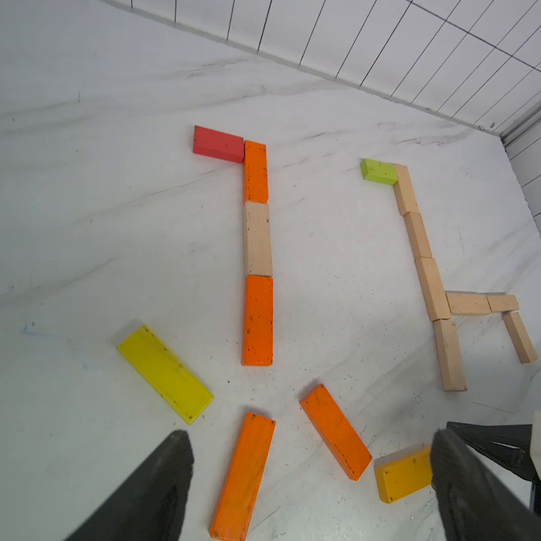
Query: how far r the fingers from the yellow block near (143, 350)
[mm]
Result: I estimate 218 millimetres.
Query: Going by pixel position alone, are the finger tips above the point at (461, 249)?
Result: No.
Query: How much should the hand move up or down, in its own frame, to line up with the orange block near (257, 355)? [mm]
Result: The up/down offset of the orange block near (257, 355) from the tool axis, in gripper coordinates, is 119 millimetres down.
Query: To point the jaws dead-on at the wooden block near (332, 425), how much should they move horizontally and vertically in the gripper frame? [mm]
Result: Move the gripper 29 millimetres to the right and 183 millimetres down.
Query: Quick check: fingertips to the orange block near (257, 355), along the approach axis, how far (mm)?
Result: 173 millimetres from the fingertips.
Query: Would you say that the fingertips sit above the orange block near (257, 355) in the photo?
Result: No.
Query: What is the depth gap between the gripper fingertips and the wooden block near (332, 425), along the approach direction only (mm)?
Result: 148 millimetres in the pointing direction.
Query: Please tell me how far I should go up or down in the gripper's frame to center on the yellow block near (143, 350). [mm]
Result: The gripper's vertical error to the yellow block near (143, 350), expressed in its own frame, is 88 millimetres down.
